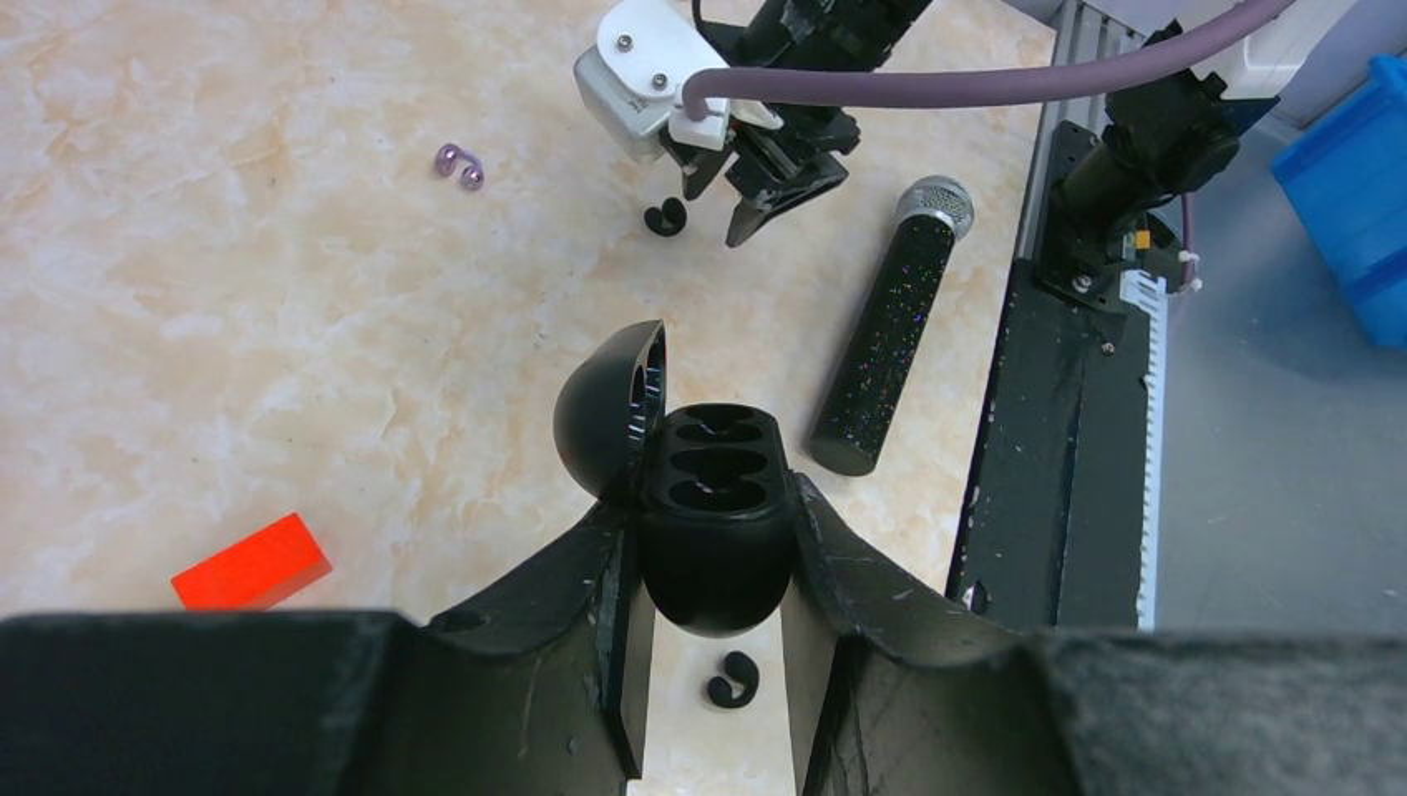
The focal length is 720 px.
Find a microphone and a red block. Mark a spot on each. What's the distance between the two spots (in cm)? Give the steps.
Microphone: at (934, 214), depth: about 47.1 cm
Red block: at (251, 576), depth: about 28.9 cm
Offset across the image: about 38.5 cm
Depth offset = 47.1 - 28.9 = 18.2 cm
Total distance = sqrt(offset across the image^2 + depth offset^2) = sqrt(38.5^2 + 18.2^2) = 42.6 cm
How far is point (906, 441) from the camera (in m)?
0.438
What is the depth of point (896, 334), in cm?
42.7
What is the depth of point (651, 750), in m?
0.325
